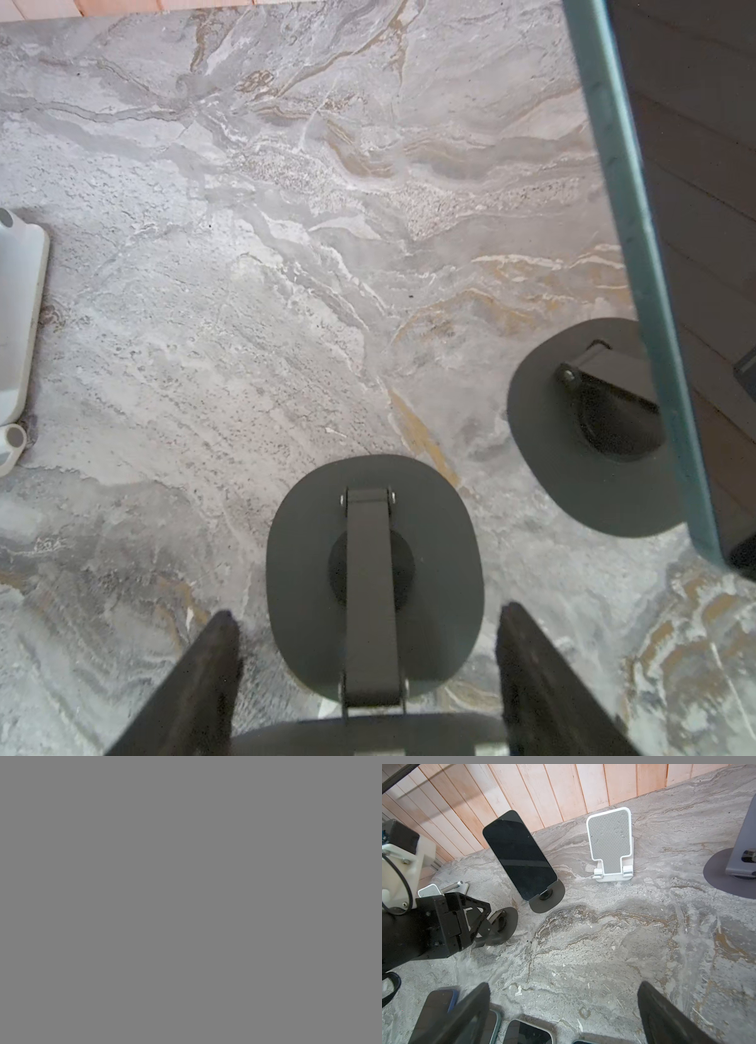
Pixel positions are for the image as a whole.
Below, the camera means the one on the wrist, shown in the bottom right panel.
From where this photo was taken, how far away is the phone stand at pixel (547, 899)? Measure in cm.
roughly 32.1 cm
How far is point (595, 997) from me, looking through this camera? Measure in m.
roughly 0.199 m
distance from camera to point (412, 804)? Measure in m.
roughly 0.510 m
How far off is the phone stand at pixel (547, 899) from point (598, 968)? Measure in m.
roughly 0.162 m
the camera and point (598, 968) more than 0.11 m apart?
yes
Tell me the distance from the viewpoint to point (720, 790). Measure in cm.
roughly 31.5 cm
